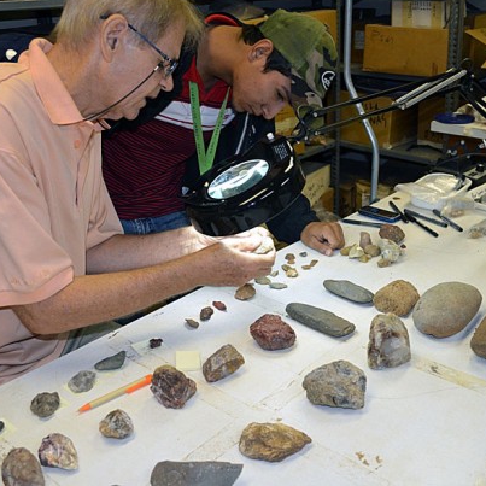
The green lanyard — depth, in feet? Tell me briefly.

Roughly 6.6 ft.

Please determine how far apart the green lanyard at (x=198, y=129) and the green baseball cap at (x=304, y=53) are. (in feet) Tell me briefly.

Approximately 1.1 ft.

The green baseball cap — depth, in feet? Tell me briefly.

Approximately 6.0 ft.

